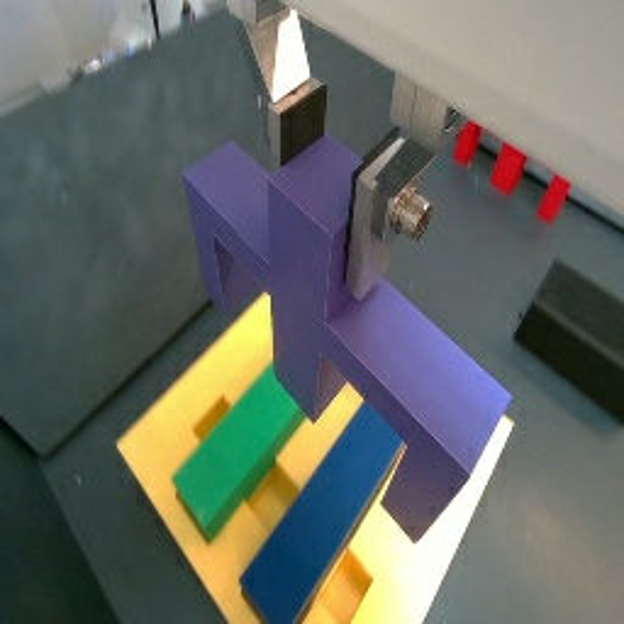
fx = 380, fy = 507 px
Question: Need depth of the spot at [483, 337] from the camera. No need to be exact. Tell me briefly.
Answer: Its depth is about 0.42m.

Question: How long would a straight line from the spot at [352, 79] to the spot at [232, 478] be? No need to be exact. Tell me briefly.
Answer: 0.46m or so.

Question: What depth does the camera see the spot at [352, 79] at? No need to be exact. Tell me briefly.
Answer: Roughly 0.55m.

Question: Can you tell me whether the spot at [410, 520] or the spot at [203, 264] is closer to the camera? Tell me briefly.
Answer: Should be the spot at [410, 520].

